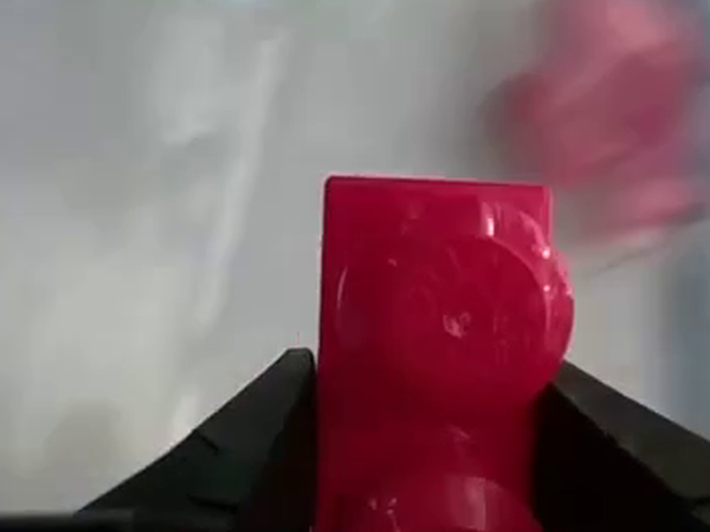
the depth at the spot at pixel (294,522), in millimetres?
82 millimetres

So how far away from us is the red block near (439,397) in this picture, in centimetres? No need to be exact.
8 centimetres

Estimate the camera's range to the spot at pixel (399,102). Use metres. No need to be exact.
0.34 metres

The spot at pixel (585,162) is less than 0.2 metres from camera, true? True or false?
False

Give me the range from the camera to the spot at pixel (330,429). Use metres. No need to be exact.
0.09 metres

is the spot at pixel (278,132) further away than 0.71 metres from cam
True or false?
False

